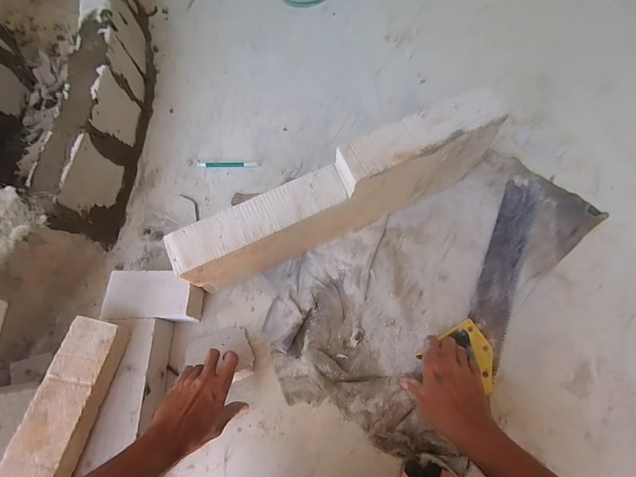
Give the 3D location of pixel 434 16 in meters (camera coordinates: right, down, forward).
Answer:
(0.359, -0.685, 0.940)

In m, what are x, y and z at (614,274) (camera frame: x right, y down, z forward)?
(0.584, 0.071, 0.600)

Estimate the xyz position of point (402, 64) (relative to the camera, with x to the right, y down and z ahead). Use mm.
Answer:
(229, -471, 826)

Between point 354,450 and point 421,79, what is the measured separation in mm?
858

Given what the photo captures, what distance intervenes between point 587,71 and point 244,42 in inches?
36.02

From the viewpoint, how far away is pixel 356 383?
533mm

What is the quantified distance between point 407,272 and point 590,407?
0.364 metres

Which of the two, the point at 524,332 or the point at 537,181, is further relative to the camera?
the point at 537,181

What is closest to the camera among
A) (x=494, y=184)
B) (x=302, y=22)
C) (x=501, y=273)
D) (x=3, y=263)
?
(x=3, y=263)

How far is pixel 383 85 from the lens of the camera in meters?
0.803

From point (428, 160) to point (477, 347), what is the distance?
335 millimetres

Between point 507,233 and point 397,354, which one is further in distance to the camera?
point 507,233

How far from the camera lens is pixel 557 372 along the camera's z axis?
53.5cm

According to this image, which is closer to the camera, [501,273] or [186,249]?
[186,249]

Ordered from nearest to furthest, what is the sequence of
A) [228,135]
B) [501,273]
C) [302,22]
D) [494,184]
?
[501,273], [494,184], [228,135], [302,22]

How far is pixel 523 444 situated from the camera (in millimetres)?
503

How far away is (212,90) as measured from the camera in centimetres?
82.6

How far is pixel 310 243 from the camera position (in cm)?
61.8

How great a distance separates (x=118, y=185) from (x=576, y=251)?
97.6 centimetres

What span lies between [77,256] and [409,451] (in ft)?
2.297

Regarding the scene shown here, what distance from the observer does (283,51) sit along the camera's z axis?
86.4cm

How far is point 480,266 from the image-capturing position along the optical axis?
603mm

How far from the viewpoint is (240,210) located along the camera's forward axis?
50.8cm
